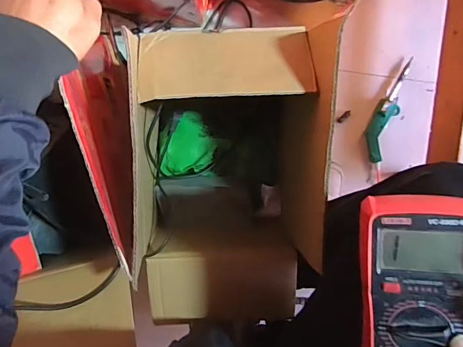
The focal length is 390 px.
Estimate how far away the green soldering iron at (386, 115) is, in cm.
82.7
